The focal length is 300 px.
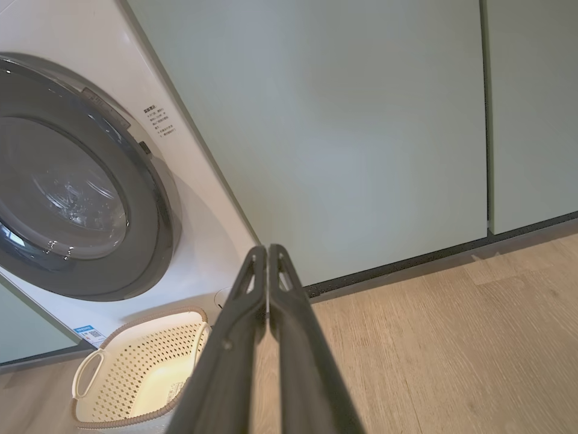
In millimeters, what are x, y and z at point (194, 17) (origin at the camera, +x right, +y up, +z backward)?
(-120, 254, -357)

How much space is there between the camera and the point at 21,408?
2.640 ft

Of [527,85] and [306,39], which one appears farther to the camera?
[527,85]

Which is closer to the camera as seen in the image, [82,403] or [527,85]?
[527,85]

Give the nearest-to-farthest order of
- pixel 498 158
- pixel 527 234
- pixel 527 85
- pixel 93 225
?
pixel 527 85, pixel 498 158, pixel 93 225, pixel 527 234

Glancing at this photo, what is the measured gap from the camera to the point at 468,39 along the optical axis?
38.9 centimetres

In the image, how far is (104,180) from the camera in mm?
485

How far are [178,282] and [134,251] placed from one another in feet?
0.447

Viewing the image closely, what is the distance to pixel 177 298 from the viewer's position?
0.664 metres

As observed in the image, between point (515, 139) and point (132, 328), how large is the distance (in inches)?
33.40

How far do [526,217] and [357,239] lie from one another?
1.027ft

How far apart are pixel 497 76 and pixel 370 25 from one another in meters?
0.199

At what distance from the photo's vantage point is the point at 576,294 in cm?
51.3

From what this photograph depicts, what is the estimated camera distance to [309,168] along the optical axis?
1.588ft

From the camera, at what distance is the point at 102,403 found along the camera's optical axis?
0.574m

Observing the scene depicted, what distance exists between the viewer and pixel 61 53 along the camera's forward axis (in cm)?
37.0

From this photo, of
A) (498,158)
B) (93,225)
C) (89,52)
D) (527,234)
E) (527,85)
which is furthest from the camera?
(527,234)

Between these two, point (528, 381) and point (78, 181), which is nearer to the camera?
point (528, 381)

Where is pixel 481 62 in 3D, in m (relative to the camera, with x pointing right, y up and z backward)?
(0.264, 0.212, -0.407)

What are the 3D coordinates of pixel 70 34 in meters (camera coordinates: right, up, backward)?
(-0.292, 0.245, -0.358)

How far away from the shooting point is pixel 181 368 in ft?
2.263

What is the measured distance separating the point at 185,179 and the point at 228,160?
0.085 m

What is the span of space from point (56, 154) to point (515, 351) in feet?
2.716
